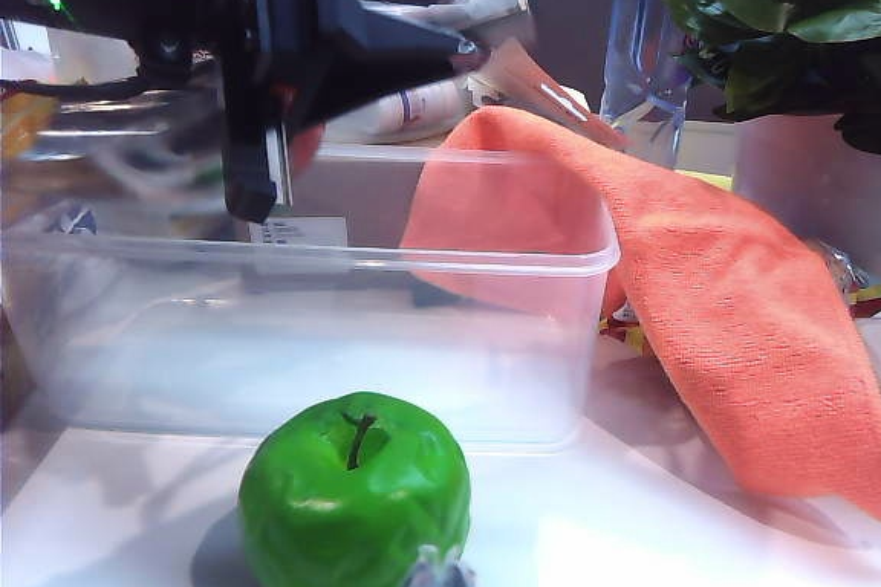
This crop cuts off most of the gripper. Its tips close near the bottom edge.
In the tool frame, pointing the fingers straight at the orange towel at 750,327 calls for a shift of 0.12 m to the right and 0.09 m down.
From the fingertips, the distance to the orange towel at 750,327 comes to 0.24 m.
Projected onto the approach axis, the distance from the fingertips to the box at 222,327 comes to 0.19 m.
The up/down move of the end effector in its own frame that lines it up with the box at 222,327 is 0.09 m down.
